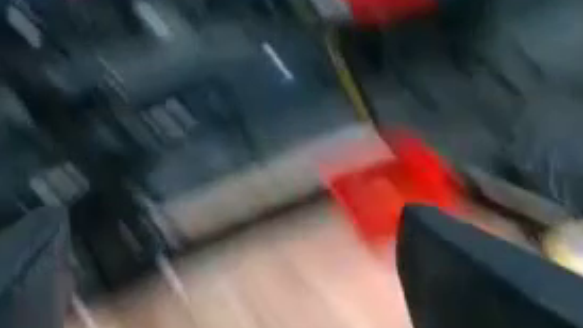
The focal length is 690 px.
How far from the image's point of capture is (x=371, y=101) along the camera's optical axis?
3686 millimetres

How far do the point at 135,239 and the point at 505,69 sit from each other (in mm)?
3307

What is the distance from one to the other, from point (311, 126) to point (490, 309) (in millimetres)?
3554

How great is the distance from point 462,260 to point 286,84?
3.468 metres

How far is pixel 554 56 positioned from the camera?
3882 mm

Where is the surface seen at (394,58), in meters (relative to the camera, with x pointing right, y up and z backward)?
(0.517, 0.552, -3.670)

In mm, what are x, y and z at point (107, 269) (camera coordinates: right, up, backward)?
(-215, -123, -789)

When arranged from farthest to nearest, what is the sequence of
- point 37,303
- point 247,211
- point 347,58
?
point 347,58, point 247,211, point 37,303

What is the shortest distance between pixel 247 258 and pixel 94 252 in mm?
183

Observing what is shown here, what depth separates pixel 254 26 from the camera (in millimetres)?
3405

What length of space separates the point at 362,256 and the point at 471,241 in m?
0.619

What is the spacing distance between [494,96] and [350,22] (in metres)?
0.784

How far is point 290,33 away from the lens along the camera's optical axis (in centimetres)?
346.6

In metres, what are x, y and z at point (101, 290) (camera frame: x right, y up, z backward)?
(-0.222, -0.147, -0.788)

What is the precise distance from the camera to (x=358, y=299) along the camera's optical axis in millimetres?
639

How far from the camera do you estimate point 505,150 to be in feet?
5.761

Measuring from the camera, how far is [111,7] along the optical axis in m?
3.166

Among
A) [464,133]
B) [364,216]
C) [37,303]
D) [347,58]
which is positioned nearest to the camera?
[37,303]

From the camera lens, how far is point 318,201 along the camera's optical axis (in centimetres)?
85.2

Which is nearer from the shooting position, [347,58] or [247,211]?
[247,211]

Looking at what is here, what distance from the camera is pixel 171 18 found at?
3272 mm

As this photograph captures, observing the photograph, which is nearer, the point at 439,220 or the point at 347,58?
the point at 439,220
